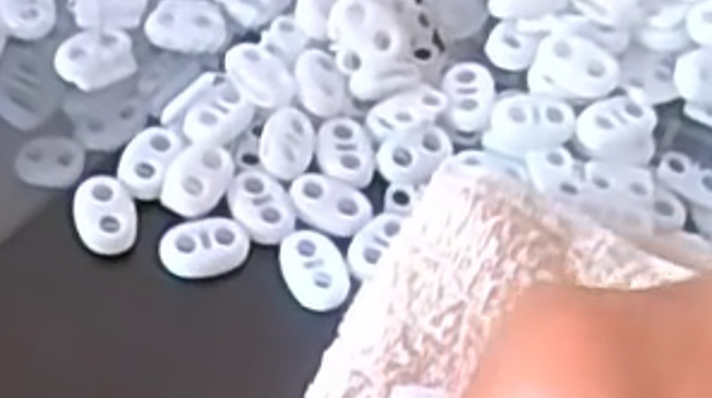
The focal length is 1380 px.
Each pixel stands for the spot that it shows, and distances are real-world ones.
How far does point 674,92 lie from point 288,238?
0.113 meters

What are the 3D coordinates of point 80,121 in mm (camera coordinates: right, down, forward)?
(-71, -20, 352)

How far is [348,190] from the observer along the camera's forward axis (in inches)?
14.32

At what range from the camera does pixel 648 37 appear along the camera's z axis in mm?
388

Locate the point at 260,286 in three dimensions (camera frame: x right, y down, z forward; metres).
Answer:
(-0.024, 0.022, 0.345)

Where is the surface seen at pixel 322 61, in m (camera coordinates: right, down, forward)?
(-0.009, -0.038, 0.381)

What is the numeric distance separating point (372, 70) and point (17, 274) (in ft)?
0.368

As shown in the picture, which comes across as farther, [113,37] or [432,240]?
[113,37]

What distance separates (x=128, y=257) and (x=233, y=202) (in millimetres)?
31

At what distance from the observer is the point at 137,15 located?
38.7cm

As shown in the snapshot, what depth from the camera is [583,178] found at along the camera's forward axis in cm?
37.3

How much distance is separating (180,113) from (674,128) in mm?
134

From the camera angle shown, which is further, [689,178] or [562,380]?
[689,178]

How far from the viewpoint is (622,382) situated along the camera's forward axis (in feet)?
0.615

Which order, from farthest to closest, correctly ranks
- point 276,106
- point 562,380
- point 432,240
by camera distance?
1. point 276,106
2. point 432,240
3. point 562,380

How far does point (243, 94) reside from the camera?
372 millimetres

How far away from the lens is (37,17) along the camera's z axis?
383 millimetres

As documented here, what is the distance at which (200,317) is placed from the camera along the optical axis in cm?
33.9

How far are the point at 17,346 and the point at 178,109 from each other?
3.10 inches

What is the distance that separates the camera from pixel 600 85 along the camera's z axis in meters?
0.378

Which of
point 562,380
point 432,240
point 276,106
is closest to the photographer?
point 562,380

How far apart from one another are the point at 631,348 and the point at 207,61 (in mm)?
208

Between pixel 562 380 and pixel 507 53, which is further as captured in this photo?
pixel 507 53
